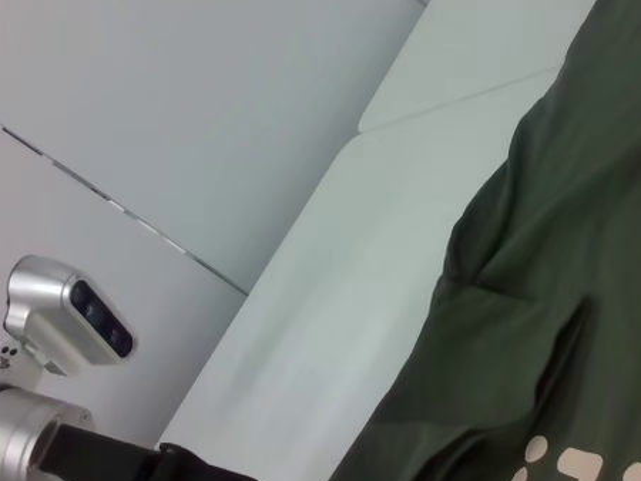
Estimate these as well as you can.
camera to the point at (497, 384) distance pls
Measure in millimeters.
438
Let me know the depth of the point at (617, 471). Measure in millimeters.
348
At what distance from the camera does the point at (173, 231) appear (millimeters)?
956
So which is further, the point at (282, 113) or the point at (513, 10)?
point at (282, 113)
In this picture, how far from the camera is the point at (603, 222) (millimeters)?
448
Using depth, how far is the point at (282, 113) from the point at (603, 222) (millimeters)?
596
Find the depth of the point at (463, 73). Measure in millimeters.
785
